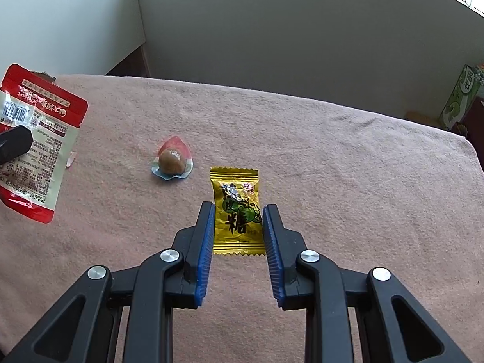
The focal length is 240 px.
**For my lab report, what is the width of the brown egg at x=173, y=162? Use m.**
Approximately 0.025 m.

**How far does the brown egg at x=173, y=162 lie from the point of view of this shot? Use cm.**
Approximately 21.2 cm.

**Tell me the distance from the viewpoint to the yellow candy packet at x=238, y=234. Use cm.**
Approximately 11.2 cm.

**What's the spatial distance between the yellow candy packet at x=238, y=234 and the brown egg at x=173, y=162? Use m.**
Approximately 0.119 m.

